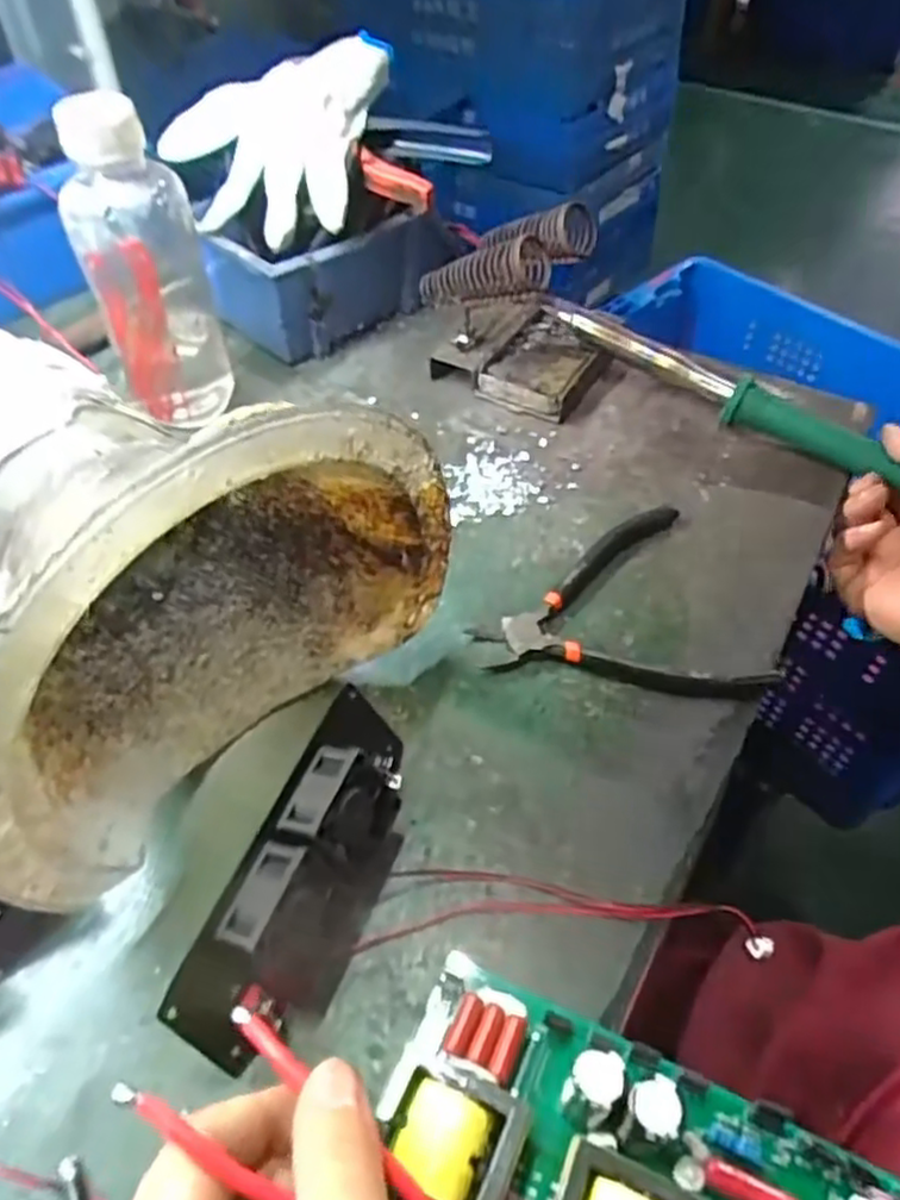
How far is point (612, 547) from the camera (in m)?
0.407
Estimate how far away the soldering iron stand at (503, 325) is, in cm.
53.6
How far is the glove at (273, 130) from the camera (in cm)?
53.5
